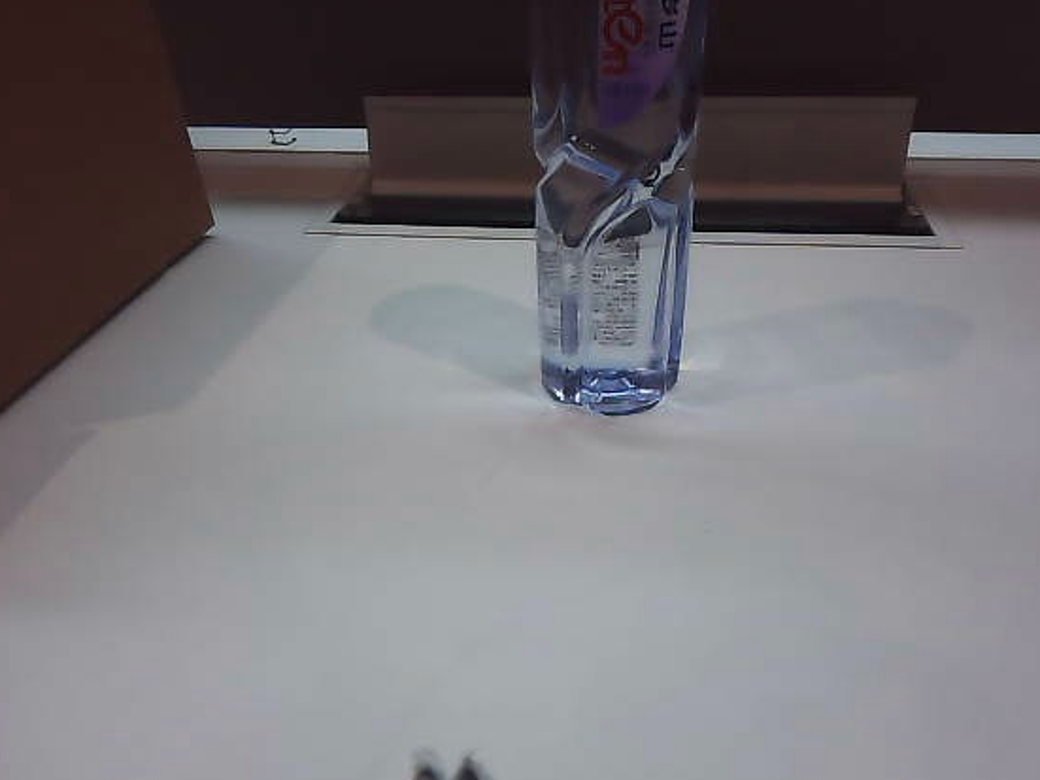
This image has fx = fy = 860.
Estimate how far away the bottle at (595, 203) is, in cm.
32.7
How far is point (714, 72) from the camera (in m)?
0.580
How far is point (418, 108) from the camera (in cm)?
59.1
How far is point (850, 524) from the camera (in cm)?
30.6
